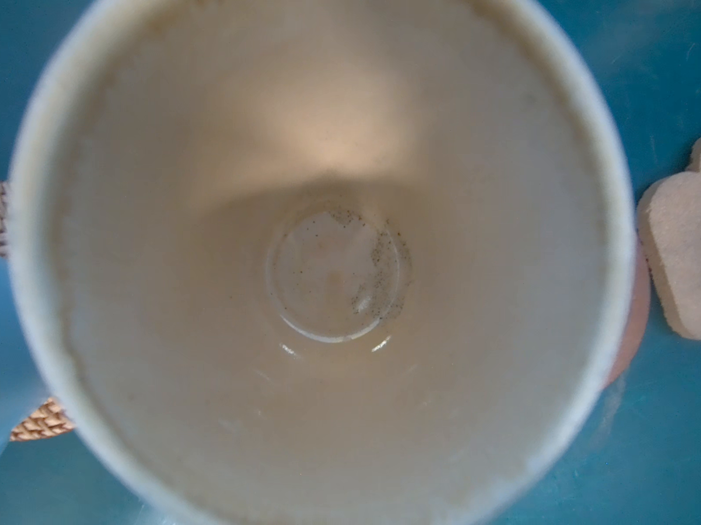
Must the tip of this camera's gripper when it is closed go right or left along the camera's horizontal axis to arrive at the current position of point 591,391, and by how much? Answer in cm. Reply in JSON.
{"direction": "right", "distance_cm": 4.5}

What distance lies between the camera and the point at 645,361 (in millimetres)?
172

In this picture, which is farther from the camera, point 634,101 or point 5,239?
point 634,101

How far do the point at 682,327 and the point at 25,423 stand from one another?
1.106 feet

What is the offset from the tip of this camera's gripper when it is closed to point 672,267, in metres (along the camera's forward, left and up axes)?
(0.082, -0.182, 0.056)

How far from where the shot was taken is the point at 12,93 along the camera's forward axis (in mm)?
139

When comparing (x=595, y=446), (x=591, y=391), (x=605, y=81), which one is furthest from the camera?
(x=605, y=81)

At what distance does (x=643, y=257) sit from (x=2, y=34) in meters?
0.340

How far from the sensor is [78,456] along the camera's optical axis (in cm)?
12.6

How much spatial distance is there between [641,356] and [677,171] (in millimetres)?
104

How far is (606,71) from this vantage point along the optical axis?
0.185m

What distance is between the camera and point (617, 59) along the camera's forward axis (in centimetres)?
18.6

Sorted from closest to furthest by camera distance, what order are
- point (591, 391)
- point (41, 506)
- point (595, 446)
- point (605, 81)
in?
1. point (591, 391)
2. point (41, 506)
3. point (595, 446)
4. point (605, 81)

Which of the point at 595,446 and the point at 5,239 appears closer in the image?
the point at 5,239

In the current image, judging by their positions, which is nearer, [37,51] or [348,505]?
[348,505]

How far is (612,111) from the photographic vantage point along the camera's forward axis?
0.600ft

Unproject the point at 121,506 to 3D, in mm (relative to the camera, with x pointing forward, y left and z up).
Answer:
(126, 110, -108)

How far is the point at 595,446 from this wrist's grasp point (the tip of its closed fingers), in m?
0.165

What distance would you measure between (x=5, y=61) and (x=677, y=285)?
358 mm

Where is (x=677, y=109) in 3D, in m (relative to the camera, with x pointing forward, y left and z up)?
(0.189, -0.190, 0.083)

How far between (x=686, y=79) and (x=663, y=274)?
11.1 centimetres

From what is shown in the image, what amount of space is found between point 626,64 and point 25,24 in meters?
0.314

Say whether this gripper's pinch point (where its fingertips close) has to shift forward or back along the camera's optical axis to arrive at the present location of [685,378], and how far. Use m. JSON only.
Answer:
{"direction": "forward", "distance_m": 0.086}

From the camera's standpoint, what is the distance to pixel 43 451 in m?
0.124

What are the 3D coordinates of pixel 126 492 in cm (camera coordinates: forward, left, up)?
(12.7, 10.7, -10.2)

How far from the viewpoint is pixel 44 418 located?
123mm

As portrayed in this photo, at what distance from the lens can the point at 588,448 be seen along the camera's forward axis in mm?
162
